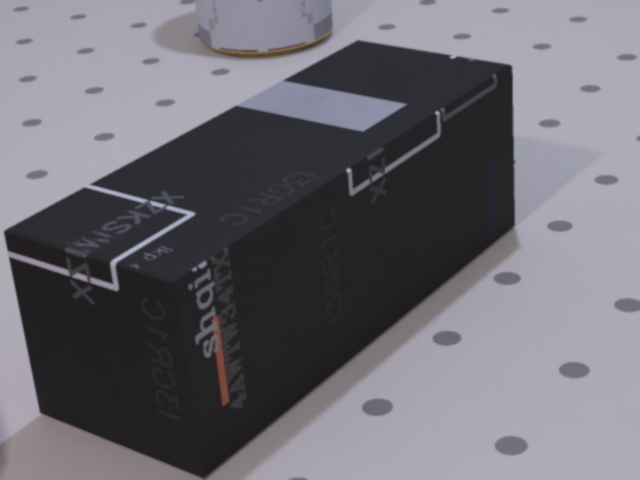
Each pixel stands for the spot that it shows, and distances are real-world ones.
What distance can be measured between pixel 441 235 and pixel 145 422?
13.7 centimetres

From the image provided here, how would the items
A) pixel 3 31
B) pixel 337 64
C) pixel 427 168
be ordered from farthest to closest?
pixel 3 31
pixel 337 64
pixel 427 168

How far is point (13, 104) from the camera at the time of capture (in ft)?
2.349

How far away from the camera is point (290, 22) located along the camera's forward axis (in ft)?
2.429

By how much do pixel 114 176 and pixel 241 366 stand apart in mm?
80

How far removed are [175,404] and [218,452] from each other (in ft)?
0.072

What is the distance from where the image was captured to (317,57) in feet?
2.441

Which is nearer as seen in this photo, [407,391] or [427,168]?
[407,391]

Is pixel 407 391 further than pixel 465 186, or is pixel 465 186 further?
pixel 465 186

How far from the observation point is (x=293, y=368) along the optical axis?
0.444 metres

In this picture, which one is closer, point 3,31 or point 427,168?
point 427,168

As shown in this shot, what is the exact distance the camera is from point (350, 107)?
19.42 inches

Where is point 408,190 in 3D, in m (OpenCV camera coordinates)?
(0.030, -0.017, 0.478)

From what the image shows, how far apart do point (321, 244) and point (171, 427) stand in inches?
2.93

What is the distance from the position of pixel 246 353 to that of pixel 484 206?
0.463 feet

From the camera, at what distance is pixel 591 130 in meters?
0.629

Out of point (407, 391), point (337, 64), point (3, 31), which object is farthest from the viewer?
point (3, 31)

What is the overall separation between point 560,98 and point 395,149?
0.222 m

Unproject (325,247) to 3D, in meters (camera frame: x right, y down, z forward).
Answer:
(0.002, 0.002, 0.444)

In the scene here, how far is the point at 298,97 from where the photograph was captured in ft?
1.660

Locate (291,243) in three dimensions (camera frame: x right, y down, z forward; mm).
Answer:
(-9, 1, 429)

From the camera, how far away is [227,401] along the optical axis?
419 millimetres

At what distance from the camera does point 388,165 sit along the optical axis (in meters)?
0.464
